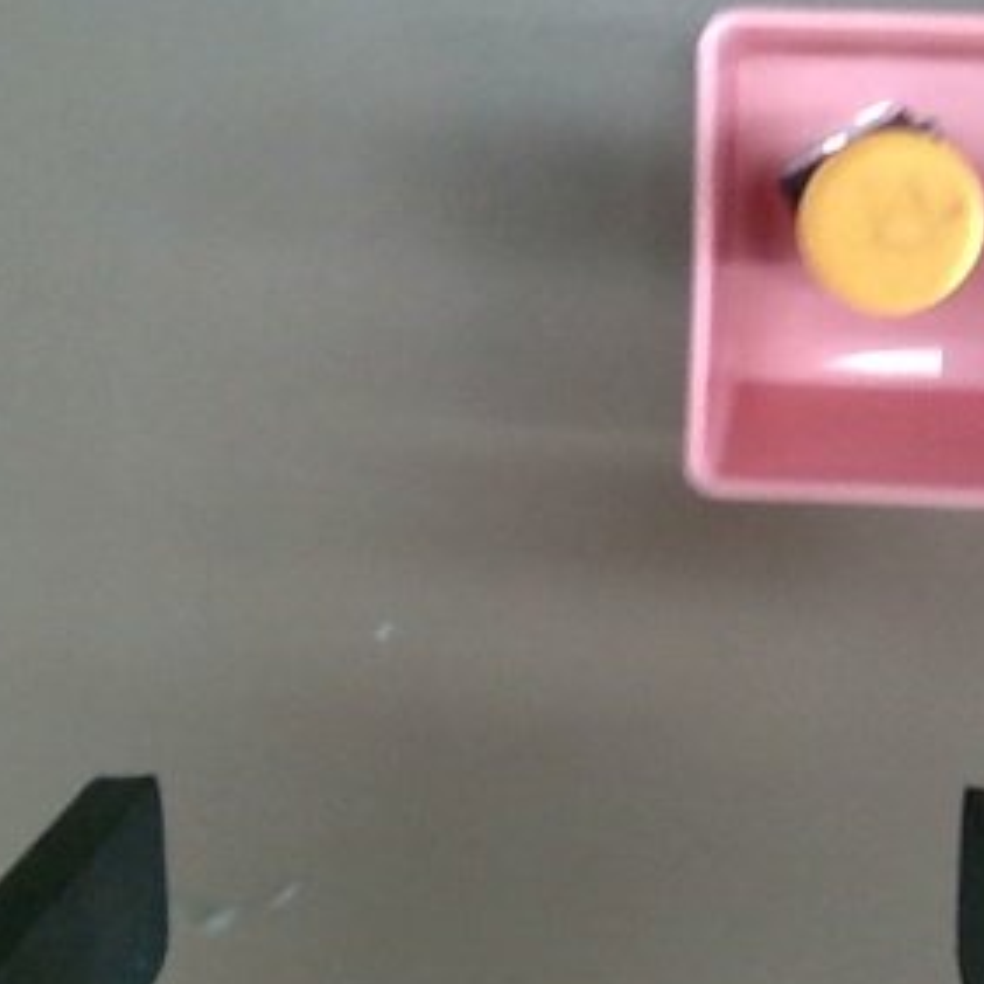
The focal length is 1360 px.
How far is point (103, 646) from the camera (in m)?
0.401
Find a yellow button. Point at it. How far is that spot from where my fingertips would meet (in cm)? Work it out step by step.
Where the fingertips would meet: pixel (574, 821), depth ≈ 16.4 cm
Yellow button: pixel (884, 225), depth ≈ 28.6 cm
Ahead = object depth - fingertip depth = 28.6 - 16.4 = 12.2 cm
Right of the fingertips ≈ 5.7 cm
Down from the fingertips ≈ -8.1 cm
Distance = √(ahead² + right² + down²) = √(12.2² + 5.7² + (-8.1)²) = 15.7 cm
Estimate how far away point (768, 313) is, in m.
0.373
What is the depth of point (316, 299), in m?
0.377
